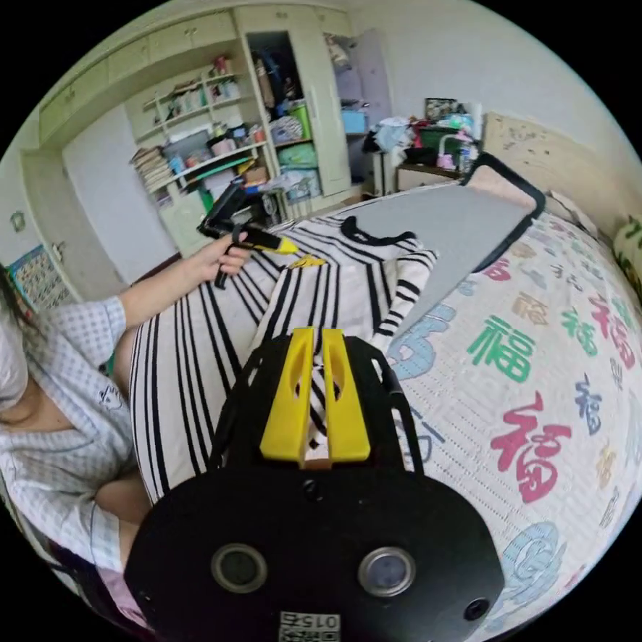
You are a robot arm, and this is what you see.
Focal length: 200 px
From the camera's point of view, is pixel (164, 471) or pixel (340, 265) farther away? Pixel (340, 265).
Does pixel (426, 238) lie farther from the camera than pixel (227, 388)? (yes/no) Yes.
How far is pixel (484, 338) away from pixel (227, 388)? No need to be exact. 36 cm.
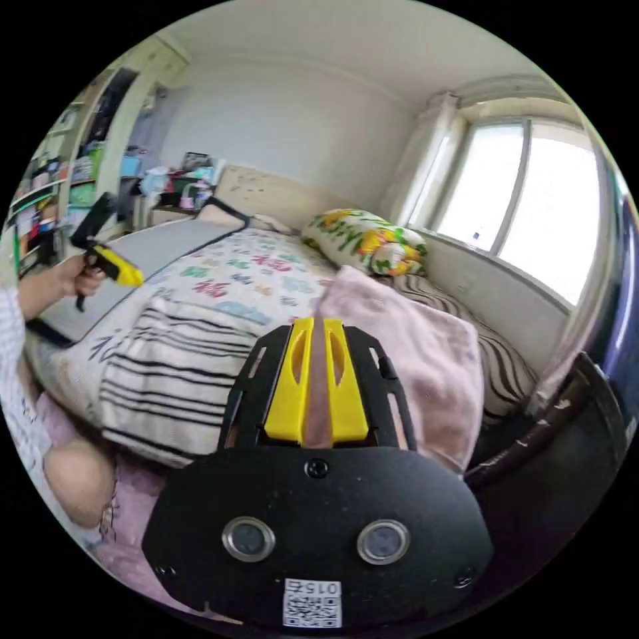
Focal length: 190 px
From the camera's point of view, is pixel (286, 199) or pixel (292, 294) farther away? Pixel (286, 199).
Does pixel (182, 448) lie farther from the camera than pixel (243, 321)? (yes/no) No.
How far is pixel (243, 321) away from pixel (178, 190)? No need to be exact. 219 cm.
